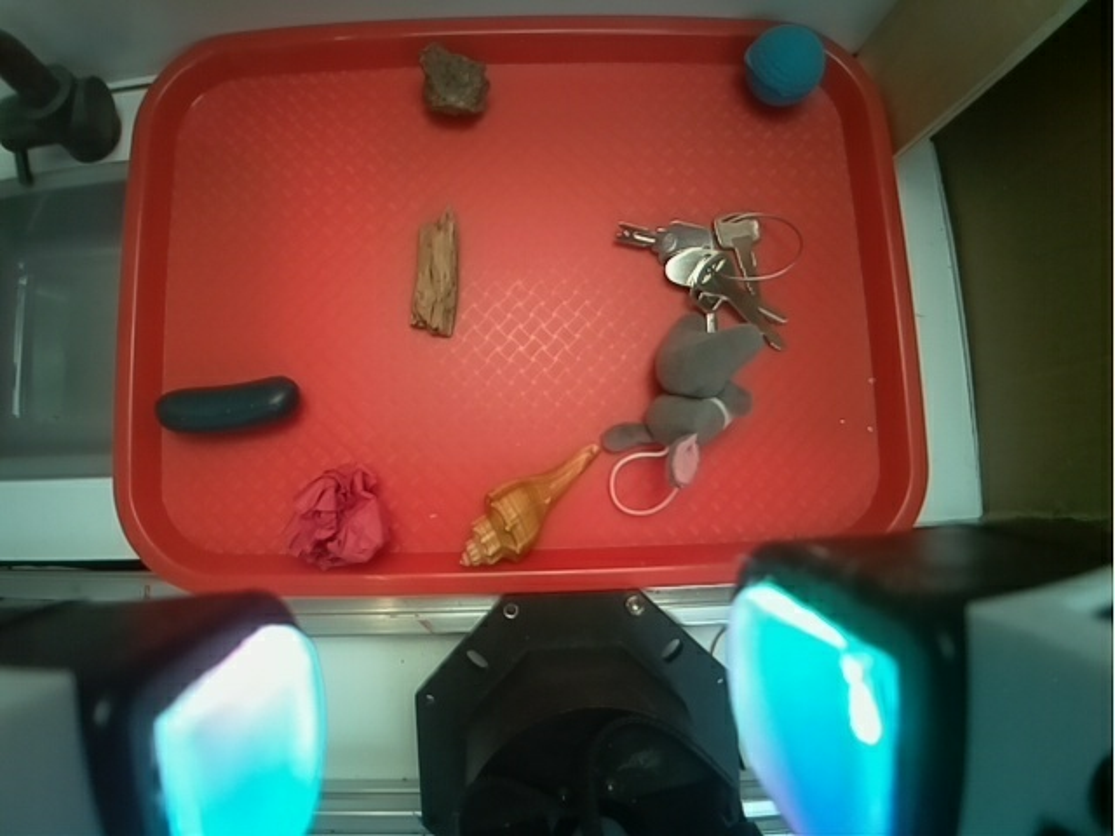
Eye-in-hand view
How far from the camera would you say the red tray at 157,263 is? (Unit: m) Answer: around 0.296 metres
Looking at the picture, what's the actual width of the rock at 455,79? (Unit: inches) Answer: around 1.3 inches
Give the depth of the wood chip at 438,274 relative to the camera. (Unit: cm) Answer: around 28.9 centimetres
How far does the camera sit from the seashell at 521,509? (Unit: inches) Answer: around 10.7 inches
